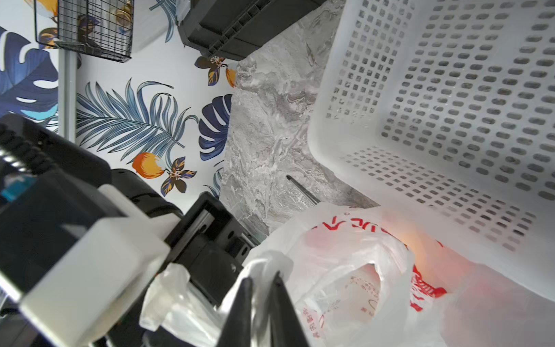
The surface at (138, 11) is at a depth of 52.2 cm.
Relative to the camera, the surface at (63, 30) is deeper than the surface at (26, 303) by 34.5 cm.
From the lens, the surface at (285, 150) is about 49.6 cm away.
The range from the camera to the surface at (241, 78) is 62.2 cm.
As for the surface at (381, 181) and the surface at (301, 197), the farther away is the surface at (301, 197).
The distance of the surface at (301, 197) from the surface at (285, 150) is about 10.2 cm.
